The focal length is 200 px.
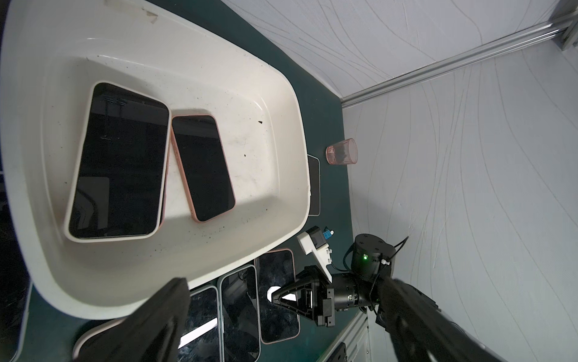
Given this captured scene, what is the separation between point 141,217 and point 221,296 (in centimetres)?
17.1

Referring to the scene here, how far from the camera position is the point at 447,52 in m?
0.581

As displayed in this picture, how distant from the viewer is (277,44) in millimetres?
501

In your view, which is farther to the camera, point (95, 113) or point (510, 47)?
point (510, 47)

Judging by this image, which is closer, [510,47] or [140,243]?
[140,243]

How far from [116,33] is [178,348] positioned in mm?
288

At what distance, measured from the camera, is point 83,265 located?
0.201 m

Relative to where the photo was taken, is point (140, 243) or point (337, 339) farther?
point (337, 339)

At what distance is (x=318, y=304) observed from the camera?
13.65 inches

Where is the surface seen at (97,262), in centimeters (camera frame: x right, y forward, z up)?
(-19.7, 21.0, -7.8)

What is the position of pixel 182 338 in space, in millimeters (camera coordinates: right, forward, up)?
(-33, 65, -46)

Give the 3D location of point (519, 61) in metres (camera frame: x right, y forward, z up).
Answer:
(0.607, 0.536, 0.294)

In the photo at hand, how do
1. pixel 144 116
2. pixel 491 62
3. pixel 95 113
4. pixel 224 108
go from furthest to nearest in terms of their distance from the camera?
pixel 491 62, pixel 224 108, pixel 144 116, pixel 95 113

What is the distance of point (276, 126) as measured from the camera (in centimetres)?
42.4

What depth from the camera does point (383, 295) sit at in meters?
0.086

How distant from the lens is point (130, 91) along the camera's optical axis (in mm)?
219

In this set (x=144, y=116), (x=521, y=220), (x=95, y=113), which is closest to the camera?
(x=95, y=113)

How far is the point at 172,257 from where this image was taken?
268 millimetres

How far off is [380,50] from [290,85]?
0.351m

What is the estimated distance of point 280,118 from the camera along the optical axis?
41.6 centimetres

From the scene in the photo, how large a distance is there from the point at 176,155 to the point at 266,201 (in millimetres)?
187

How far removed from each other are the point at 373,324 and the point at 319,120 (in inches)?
23.76

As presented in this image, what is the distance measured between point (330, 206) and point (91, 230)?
0.540 metres
